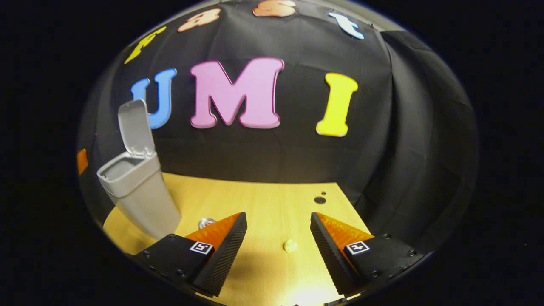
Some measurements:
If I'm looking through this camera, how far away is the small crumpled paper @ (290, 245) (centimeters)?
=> Roughly 32.1 cm.
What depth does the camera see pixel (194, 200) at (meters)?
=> Roughly 0.489 m.
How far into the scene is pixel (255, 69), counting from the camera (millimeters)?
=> Roughly 389 mm.
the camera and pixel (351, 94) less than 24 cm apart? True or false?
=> False.
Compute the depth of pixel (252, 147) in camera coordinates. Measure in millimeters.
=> Roughly 565 mm.
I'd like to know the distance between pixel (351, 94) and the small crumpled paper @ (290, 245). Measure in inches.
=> Roughly 27.1 in.
